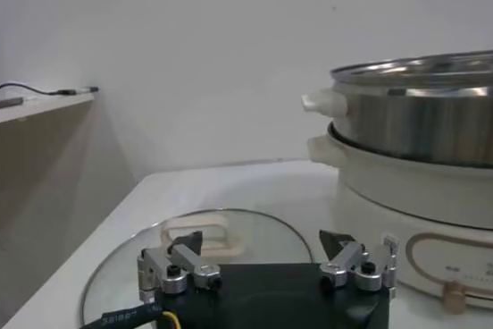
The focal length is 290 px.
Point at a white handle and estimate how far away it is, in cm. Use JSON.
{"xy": [326, 102], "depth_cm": 32.2}
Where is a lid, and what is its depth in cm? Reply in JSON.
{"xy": [256, 245], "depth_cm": 41.4}
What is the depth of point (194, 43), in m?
0.640
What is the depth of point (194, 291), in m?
0.152
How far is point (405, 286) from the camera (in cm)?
31.5
